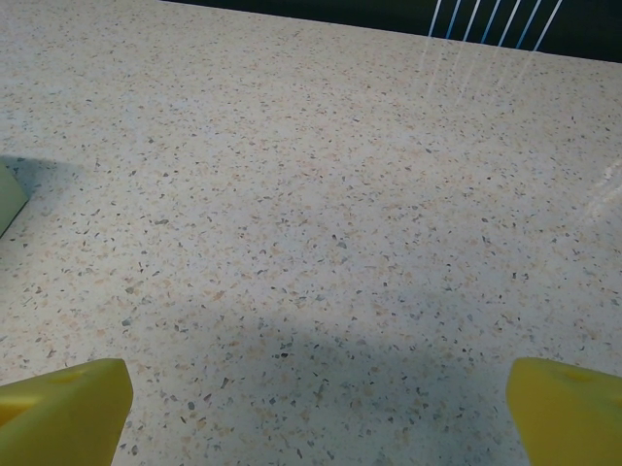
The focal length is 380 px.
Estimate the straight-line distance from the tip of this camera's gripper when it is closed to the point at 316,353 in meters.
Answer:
0.081

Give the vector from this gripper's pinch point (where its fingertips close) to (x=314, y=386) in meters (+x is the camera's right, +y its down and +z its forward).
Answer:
(-0.001, 0.030, 0.070)

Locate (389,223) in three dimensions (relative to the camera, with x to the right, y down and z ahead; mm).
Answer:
(45, -8, 223)

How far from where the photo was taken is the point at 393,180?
246 mm

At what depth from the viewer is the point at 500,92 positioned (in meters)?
0.322

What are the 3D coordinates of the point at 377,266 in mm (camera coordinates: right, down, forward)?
(35, 16, 203)

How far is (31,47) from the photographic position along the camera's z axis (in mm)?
320

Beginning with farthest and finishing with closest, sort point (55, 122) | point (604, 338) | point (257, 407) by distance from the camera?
point (55, 122), point (604, 338), point (257, 407)

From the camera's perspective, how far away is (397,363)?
172 millimetres

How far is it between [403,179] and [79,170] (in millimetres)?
204

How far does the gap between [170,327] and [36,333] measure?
59 millimetres

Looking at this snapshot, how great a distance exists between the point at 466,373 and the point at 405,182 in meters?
0.123

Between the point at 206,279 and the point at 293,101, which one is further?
the point at 293,101

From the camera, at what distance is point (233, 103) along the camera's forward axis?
0.942 feet

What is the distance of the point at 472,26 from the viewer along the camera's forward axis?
38.8 cm

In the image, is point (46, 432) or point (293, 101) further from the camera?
point (293, 101)

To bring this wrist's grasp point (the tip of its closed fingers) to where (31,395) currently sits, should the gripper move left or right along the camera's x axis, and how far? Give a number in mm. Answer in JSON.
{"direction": "left", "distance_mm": 56}

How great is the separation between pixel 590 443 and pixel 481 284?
139 millimetres

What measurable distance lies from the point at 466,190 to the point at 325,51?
194 mm

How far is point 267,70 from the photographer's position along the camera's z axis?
32.0cm

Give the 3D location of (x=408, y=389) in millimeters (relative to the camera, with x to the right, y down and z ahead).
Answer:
(42, 66, 165)

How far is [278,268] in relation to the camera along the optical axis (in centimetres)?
19.9

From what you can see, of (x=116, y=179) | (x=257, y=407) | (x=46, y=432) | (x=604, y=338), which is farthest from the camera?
(x=116, y=179)

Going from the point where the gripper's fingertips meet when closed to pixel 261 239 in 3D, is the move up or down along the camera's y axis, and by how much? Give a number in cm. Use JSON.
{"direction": "up", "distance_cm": 3.3}

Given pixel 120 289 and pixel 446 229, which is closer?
pixel 120 289

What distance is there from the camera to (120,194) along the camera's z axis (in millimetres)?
223
